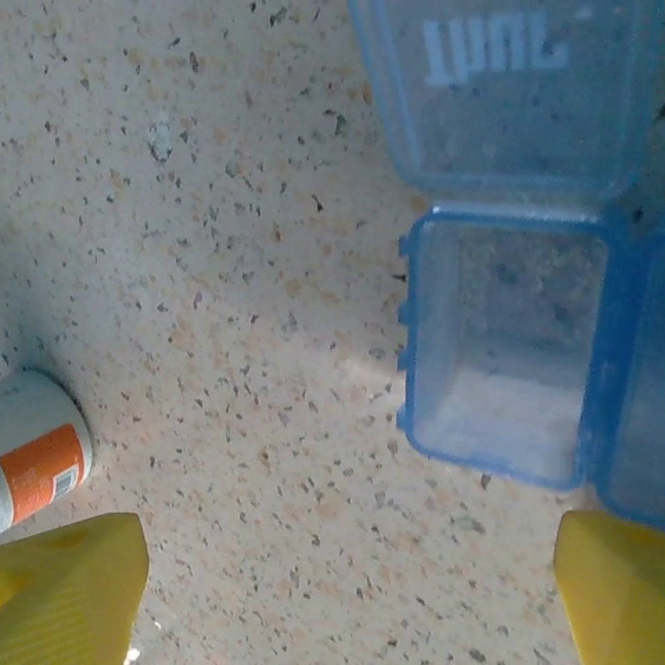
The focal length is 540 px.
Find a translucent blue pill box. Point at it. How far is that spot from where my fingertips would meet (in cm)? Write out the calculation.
Where the fingertips would meet: pixel (349, 539), depth ≈ 9.3 cm
Translucent blue pill box: pixel (503, 93), depth ≈ 8.2 cm
Ahead = object depth - fingertip depth = 8.2 - 9.3 = -1.1 cm
Right of the fingertips ≈ 2.3 cm
Down from the fingertips ≈ -7.2 cm
Distance = √(ahead² + right² + down²) = √((-1.1)² + 2.3² + (-7.2)²) = 7.6 cm
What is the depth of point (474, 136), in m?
0.087
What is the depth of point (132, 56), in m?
0.116
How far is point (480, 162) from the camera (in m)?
0.088
